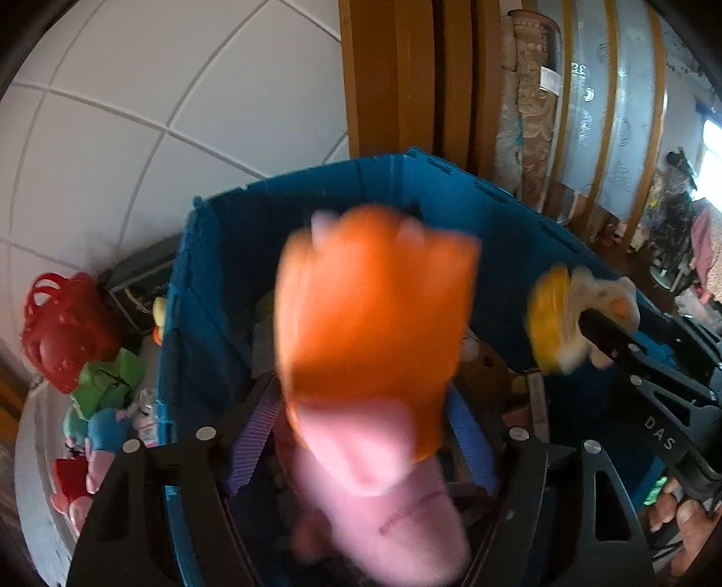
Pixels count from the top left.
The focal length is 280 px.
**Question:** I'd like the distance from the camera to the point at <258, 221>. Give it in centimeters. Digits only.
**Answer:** 43.4

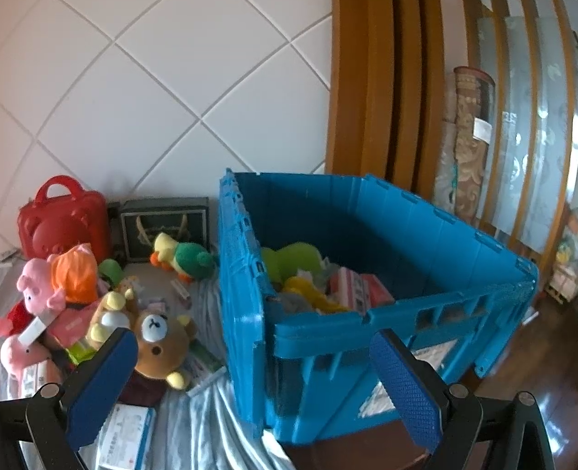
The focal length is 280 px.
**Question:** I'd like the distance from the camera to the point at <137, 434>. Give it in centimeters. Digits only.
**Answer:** 29.2

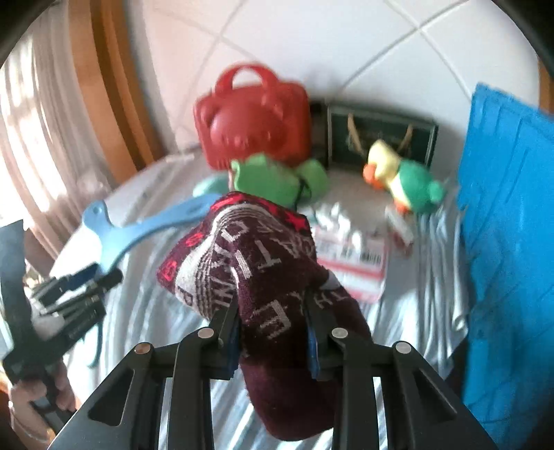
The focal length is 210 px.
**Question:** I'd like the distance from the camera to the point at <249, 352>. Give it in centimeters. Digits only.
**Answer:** 8.9

